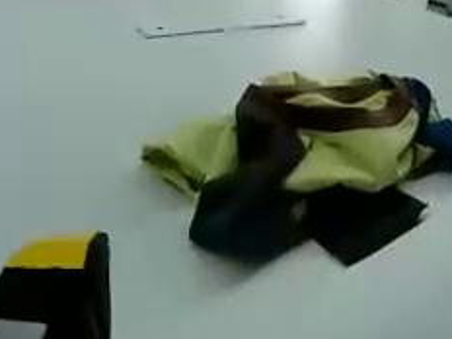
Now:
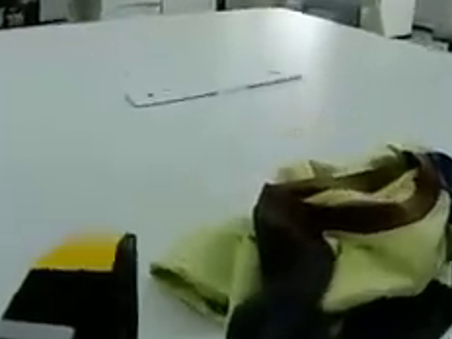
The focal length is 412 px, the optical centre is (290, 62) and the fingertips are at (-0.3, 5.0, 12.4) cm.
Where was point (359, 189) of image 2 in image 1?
[336, 99]
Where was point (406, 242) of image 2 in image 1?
[371, 145]
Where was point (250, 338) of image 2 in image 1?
[218, 205]
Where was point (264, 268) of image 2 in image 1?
[240, 152]
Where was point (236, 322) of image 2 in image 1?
[207, 195]
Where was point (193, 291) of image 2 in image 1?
[178, 169]
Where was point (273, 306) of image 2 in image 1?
[241, 182]
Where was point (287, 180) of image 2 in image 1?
[271, 84]
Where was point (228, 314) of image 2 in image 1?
[201, 188]
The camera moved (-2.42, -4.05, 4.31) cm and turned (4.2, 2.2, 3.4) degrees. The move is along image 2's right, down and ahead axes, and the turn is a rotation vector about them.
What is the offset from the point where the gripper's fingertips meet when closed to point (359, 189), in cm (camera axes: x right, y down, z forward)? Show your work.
In image 1: (336, 99)
Lens distortion: too large to triangulate
Depth ≈ 28.8 cm
Right of the camera ≈ 5.0 cm
Down from the camera ≈ 9.3 cm
Offset = (right, down, depth) − fingertips = (5.0, 9.3, 28.8) − (-0.3, 5.0, 12.4) = (5.3, 4.3, 16.4) cm
Between the fingers? no
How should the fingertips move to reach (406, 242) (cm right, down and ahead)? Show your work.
In image 1: (371, 145)
Lens distortion: too large to triangulate
Depth ≈ 23.8 cm
Right of the camera ≈ 7.4 cm
Down from the camera ≈ 11.5 cm
Offset = (right, down, depth) − fingertips = (7.4, 11.5, 23.8) − (-0.3, 5.0, 12.4) = (7.7, 6.5, 11.4) cm
Between the fingers? no
